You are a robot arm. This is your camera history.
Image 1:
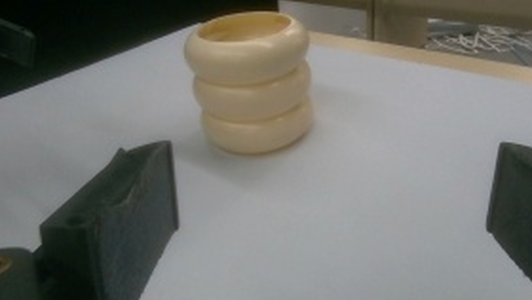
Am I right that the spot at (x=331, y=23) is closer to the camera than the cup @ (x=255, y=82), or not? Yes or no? no
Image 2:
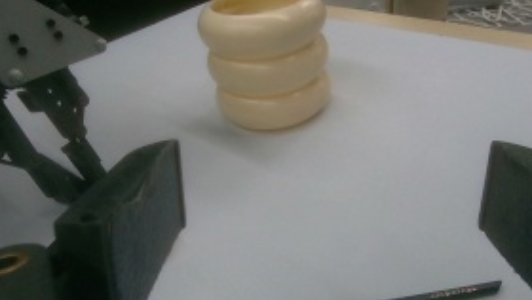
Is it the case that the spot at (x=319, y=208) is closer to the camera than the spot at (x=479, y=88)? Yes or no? yes
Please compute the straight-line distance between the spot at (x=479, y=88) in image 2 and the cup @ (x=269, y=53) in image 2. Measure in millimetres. ~196 mm
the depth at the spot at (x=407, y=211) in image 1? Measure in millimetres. ~277 mm
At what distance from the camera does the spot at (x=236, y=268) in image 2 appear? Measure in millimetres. ~242 mm
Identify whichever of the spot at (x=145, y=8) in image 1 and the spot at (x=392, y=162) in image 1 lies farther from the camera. the spot at (x=145, y=8) in image 1
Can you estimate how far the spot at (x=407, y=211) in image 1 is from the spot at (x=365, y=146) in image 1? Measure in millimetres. ~83 mm
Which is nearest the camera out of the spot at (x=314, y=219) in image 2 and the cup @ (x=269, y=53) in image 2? the spot at (x=314, y=219) in image 2
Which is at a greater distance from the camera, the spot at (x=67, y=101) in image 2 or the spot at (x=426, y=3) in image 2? the spot at (x=426, y=3) in image 2
